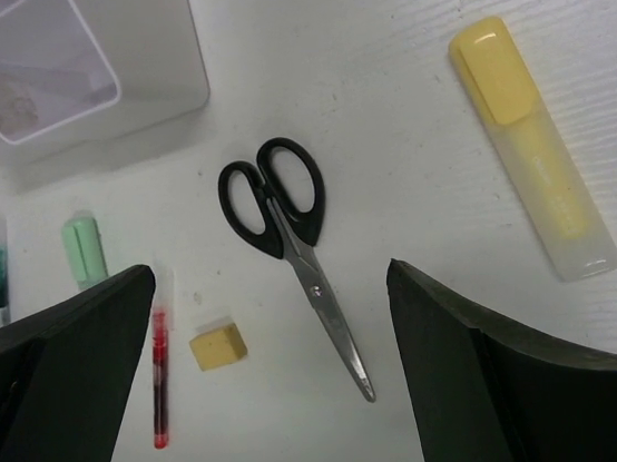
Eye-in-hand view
please estimate depth for the yellow marker
Measure in m. Tell me briefly.
Answer: Roughly 0.182 m.
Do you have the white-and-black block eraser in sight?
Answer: no
